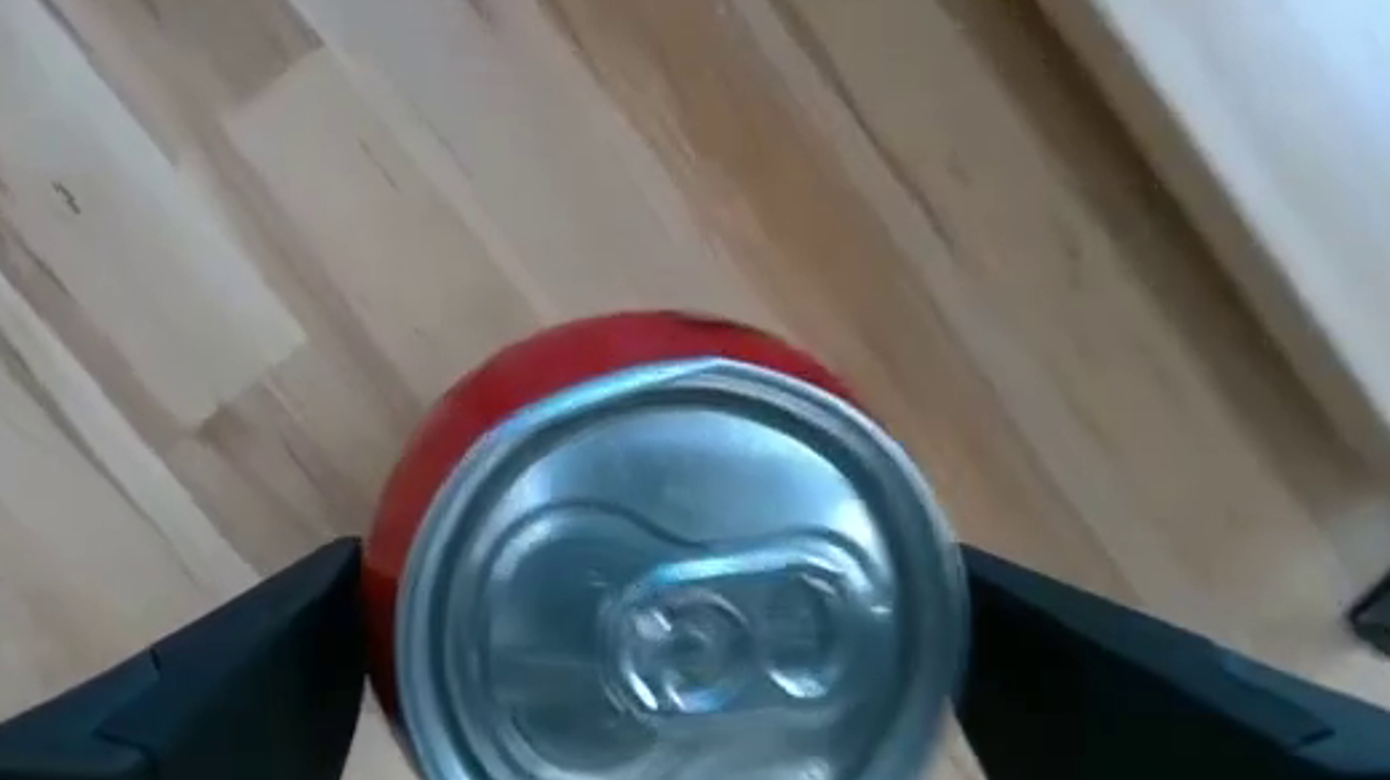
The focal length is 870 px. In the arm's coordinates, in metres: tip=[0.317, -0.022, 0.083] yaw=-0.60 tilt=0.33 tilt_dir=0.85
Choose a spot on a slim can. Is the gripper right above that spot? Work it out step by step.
Slim can: at (669, 602)
Spot straight below the gripper: (670, 575)
Gap right in the image ≈ -0.004 m
Gap up in the image ≈ 0.002 m
Image right, in the arm's axes = (cos(yaw), sin(yaw)) = (cos(-0.60), sin(-0.60)) = (0.825, -0.565)
Image up, in the arm's axes = (-sin(yaw), cos(yaw)) = (0.565, 0.825)
Move = gap right × image right + gap up × image up = -0.004 × (0.825, -0.565) + 0.002 × (0.565, 0.825) = (-0.002, 0.004) m
New position = tip + move = (0.317, -0.022) + (-0.002, 0.004) = (0.315, -0.018) m
Length of the move = √((-0.002)² + 0.004²) = 0.004 m
Lined up (within 0.02 m)? 0.004 < 0.02, so yes
